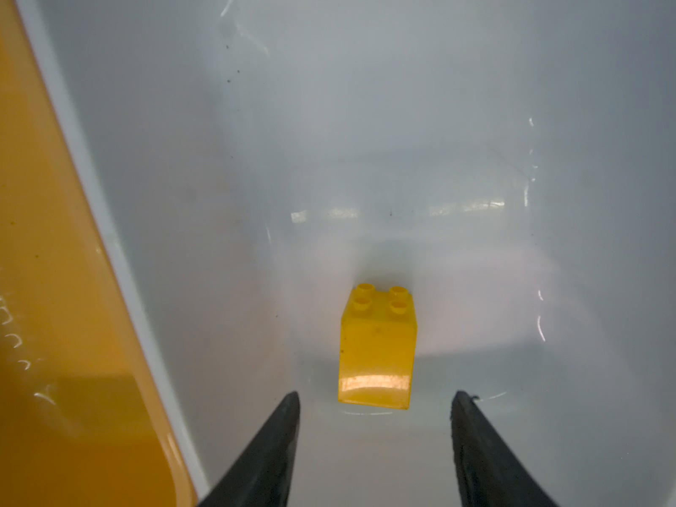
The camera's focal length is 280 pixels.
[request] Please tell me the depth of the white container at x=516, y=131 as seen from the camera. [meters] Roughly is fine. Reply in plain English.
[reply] Close to 0.13 m.
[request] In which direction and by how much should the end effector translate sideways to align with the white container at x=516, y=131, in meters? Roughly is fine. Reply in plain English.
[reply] Roughly 0.07 m right for the white container at x=516, y=131.
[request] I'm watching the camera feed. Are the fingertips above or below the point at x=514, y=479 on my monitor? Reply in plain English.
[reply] The fingertips appear above the point at x=514, y=479 in the photo.
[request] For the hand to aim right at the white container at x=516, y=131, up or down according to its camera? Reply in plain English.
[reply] Needs to go up.
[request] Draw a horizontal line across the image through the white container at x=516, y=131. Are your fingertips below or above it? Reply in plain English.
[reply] In the image, the fingertips are below the white container at x=516, y=131.
